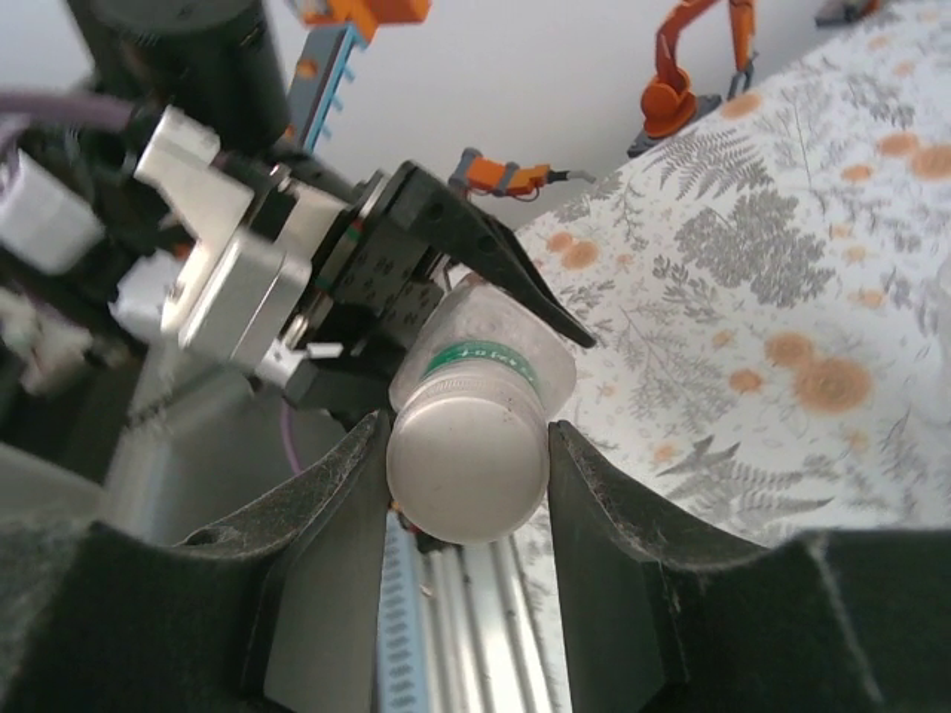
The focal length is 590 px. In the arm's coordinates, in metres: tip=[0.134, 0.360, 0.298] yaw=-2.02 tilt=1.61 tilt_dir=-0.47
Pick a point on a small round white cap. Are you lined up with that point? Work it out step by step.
Small round white cap: at (464, 464)
Going straight down, the gripper lands at: (471, 429)
Error right in the image ≈ 0.002 m
Error up in the image ≈ -0.015 m
Image right, in the arm's axes = (cos(yaw), sin(yaw)) = (cos(-2.02), sin(-2.02)) = (-0.434, -0.901)
Image up, in the arm's axes = (-sin(yaw), cos(yaw)) = (0.901, -0.434)
Move = error right × image right + error up × image up = 0.002 × (-0.434, -0.901) + (-0.015) × (0.901, -0.434) = (-0.014, 0.005) m
Target = tip + move = (0.134, 0.360) + (-0.014, 0.005) = (0.120, 0.365) m
Distance to move = √((-0.014)² + 0.005²) = 0.015 m
Lined up (within 0.02 m)? 0.015 < 0.02, so yes
